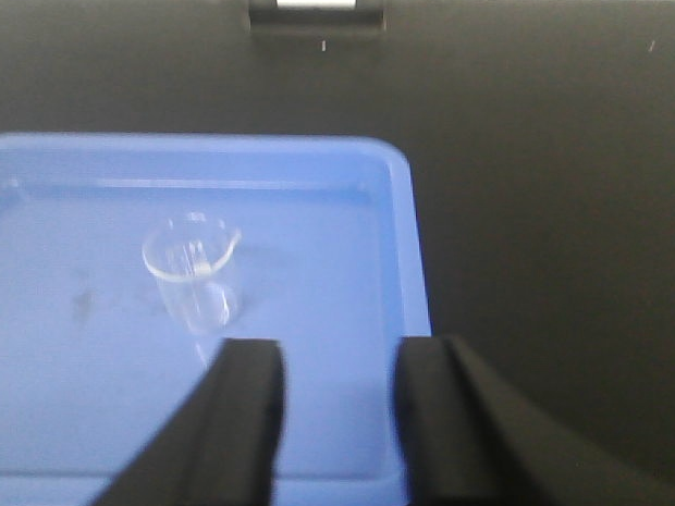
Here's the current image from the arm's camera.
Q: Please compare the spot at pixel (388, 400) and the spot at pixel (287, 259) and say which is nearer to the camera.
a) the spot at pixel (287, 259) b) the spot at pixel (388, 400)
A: b
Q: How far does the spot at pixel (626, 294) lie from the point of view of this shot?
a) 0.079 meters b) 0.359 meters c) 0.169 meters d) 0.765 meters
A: b
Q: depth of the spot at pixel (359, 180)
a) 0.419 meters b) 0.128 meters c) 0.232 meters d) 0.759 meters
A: a
